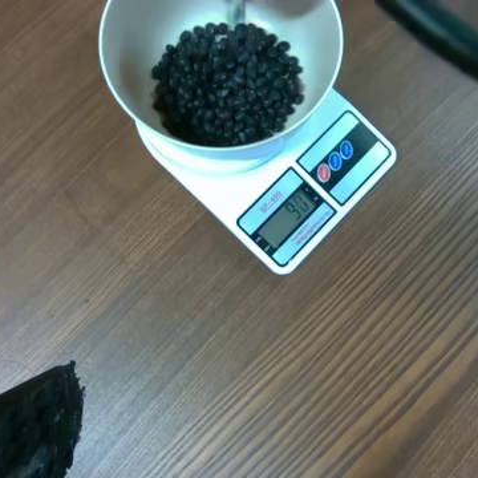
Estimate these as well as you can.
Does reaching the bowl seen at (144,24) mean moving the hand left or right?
left
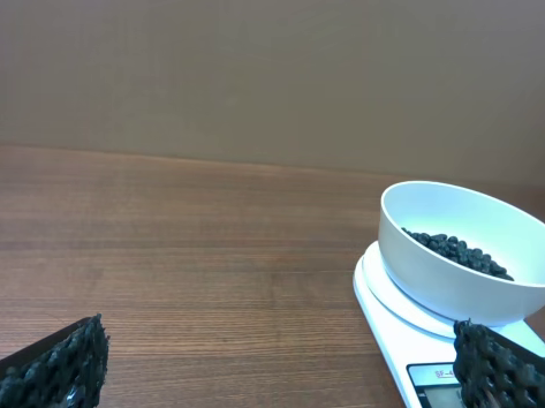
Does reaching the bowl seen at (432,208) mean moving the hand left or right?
right
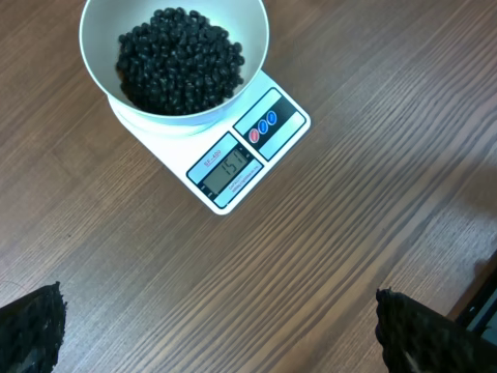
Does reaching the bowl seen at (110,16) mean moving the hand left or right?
left
